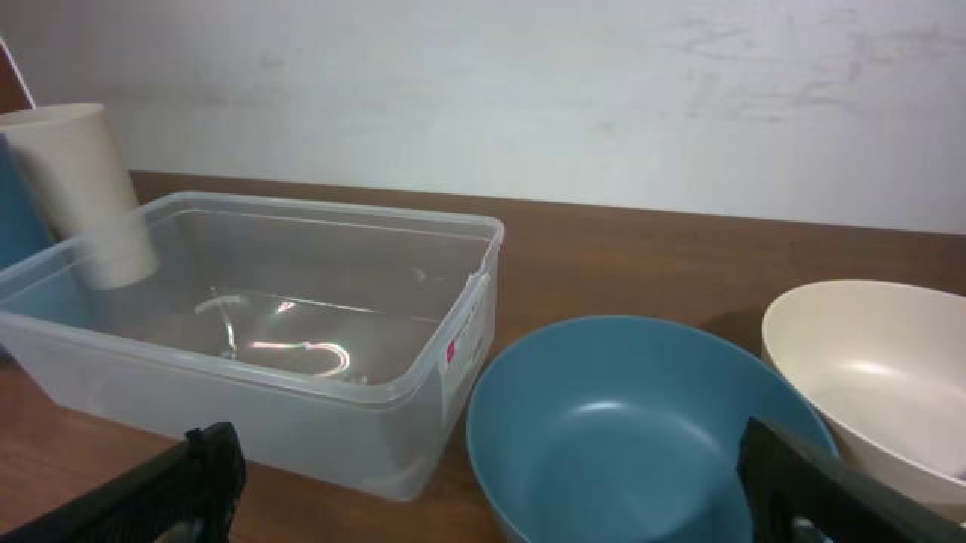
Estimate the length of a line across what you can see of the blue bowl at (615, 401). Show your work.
Actual size ≈ 16.4 cm
Edge pixels: (468, 429), (824, 429)
Size in the image = 824 − 468 = 356 px
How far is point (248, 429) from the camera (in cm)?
27.5
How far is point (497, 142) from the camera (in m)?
0.62
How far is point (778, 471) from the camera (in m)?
0.08
